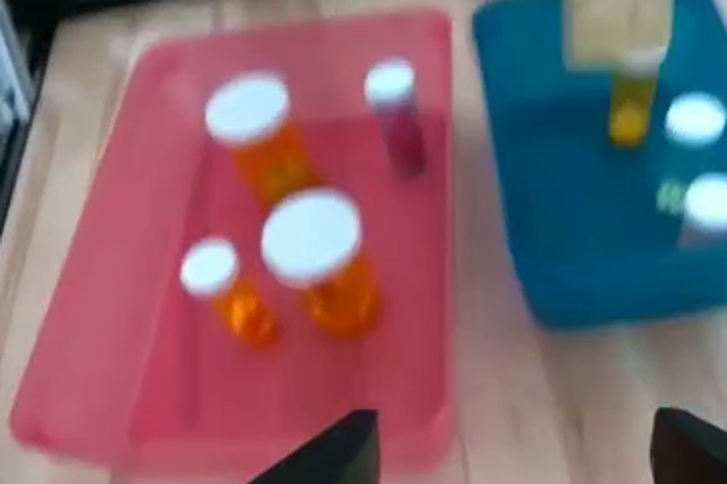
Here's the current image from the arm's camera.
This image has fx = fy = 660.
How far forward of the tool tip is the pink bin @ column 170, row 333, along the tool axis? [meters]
0.239 m

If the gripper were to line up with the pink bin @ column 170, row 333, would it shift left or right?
left

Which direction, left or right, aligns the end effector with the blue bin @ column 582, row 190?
right

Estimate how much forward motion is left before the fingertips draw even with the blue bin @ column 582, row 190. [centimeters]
28.3 cm

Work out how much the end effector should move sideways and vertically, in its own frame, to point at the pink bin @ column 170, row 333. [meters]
0.156 m left and 0.079 m down

